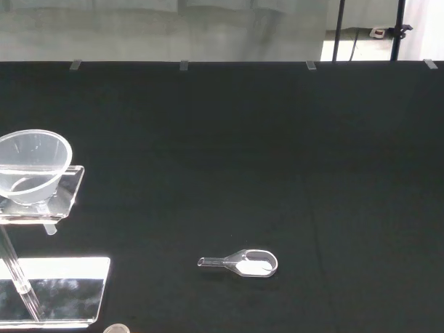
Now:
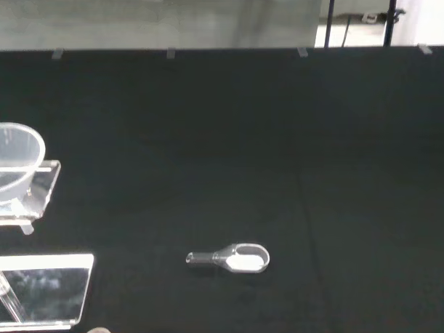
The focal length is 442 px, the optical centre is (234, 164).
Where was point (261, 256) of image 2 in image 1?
[270, 261]
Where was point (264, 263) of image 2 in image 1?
[273, 268]
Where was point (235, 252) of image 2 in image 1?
[245, 257]
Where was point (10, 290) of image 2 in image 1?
[31, 290]
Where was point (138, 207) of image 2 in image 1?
[152, 213]
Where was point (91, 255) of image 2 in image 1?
[108, 258]
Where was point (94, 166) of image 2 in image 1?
[110, 173]
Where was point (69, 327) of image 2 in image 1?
[86, 325]
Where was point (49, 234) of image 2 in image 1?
[67, 237]
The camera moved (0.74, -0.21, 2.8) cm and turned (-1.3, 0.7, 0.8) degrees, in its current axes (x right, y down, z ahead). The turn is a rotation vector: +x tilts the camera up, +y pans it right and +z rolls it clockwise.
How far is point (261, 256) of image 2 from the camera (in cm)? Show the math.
Match in image 1: (270, 261)
Lens distortion: small
With the camera's turn undone = (270, 261) rotated by (1.3, -0.7, -0.8) degrees = (266, 250)
Shift in y = 250 − 256 = -6 px, too small to triangulate
Depth by eye ≈ 57.1 cm
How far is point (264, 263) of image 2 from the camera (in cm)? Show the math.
Match in image 1: (273, 268)
Lens distortion: small
With the camera's turn undone = (273, 268) rotated by (1.3, -0.7, -0.8) degrees = (269, 257)
Shift in y = 257 − 263 = -6 px, too small to triangulate
Depth by eye ≈ 56.5 cm
